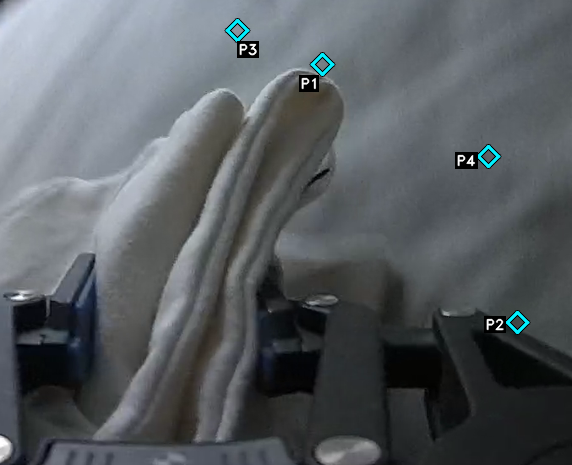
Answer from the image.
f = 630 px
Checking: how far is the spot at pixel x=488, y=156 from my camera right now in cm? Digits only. 19.3
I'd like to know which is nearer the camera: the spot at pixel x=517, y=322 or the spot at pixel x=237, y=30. spot at pixel x=517, y=322
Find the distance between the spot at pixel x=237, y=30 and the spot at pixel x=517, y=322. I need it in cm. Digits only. 28.8
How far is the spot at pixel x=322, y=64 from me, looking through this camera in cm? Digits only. 29.2
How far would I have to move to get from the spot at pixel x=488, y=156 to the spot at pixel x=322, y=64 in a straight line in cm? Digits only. 12.3
